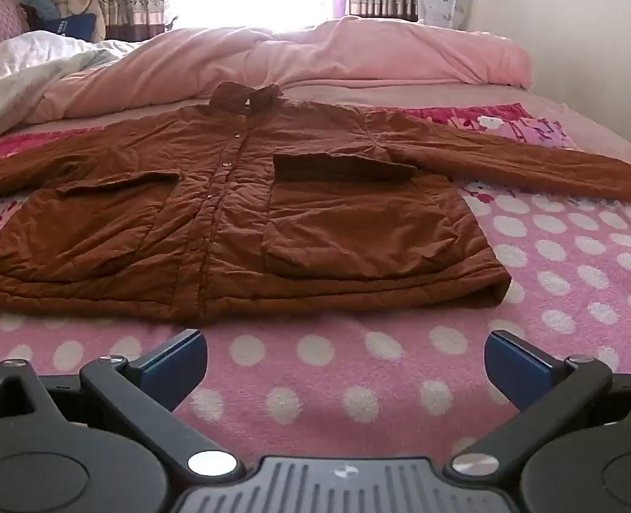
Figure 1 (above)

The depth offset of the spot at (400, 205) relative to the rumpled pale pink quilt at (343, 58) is -59 centimetres.
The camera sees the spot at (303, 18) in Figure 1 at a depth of 275 centimetres.
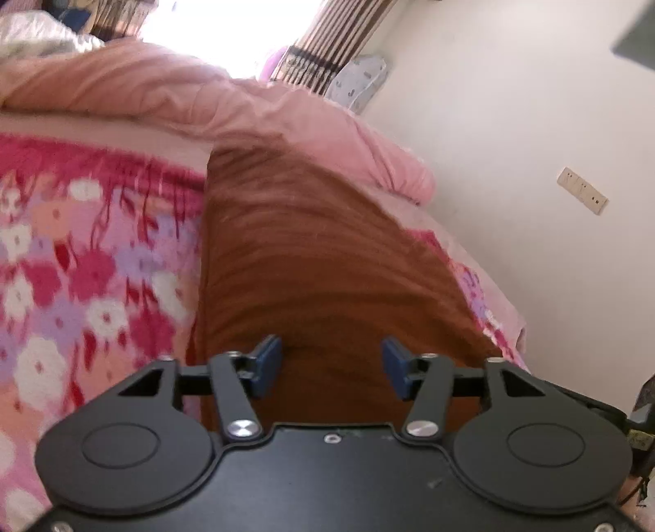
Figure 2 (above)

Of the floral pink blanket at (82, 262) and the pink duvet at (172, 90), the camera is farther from the pink duvet.
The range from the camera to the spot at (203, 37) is 185 centimetres.
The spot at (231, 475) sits 5 centimetres from the camera.
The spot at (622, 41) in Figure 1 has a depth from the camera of 116 centimetres.
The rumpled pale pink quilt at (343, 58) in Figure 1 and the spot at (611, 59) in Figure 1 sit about 102 centimetres from each other.
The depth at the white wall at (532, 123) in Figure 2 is 111 centimetres.
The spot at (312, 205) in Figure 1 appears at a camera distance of 46 centimetres.
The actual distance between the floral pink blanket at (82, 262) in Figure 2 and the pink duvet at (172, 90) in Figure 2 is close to 50 centimetres.
